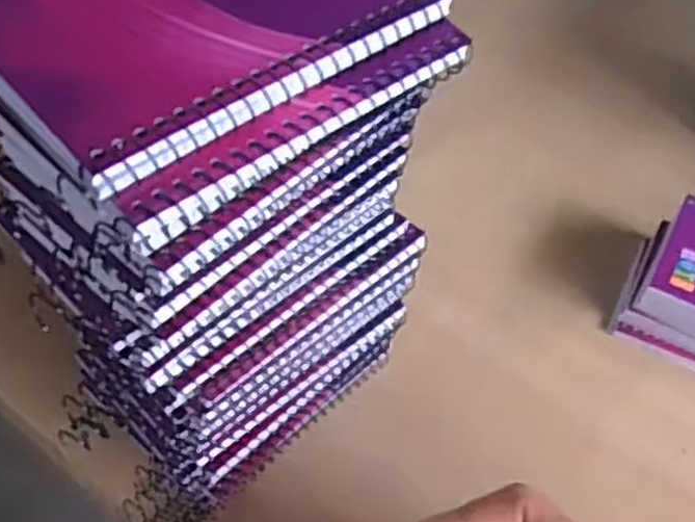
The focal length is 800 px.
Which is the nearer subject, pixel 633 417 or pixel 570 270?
pixel 633 417

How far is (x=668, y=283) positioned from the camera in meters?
0.45

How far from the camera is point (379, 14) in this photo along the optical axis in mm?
249

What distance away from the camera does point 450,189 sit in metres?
0.53

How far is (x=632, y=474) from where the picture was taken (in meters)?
0.42

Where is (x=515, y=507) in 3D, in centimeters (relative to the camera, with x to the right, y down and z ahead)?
(6.8, 10.0, 31.9)

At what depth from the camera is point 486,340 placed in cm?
46.4

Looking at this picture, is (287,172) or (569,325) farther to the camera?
(569,325)

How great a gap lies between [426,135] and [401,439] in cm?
22.4

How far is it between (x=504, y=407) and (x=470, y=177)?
16.9cm

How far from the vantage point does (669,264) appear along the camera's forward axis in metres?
0.46

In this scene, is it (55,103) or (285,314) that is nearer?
(55,103)

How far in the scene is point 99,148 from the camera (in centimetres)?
20.7

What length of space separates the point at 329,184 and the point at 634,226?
29.9cm

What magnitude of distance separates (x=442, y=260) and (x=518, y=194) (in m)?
0.09

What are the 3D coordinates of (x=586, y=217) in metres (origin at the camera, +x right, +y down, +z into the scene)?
(0.157, -0.028, 0.532)

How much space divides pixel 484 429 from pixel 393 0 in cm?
25.9

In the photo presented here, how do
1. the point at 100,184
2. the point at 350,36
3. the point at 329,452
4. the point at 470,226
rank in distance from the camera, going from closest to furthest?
the point at 100,184 → the point at 350,36 → the point at 329,452 → the point at 470,226

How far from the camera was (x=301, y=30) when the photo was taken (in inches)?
9.55

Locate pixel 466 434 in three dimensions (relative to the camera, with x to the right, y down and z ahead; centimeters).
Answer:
(6.5, 9.5, 43.5)

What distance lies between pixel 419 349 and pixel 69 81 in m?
0.28

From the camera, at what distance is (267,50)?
23.5cm

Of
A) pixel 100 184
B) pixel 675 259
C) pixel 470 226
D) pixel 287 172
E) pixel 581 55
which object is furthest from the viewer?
pixel 581 55
